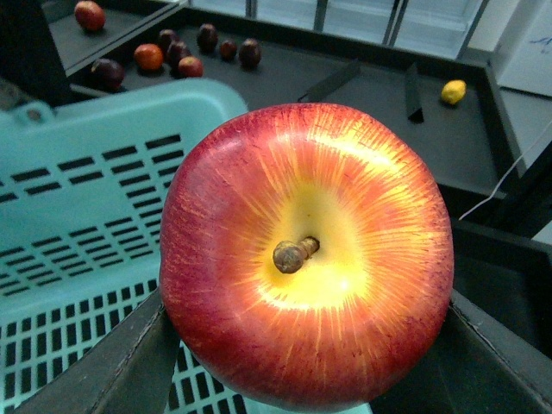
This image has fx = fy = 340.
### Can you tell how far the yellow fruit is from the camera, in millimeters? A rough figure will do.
1074

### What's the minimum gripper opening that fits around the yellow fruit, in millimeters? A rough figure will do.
72

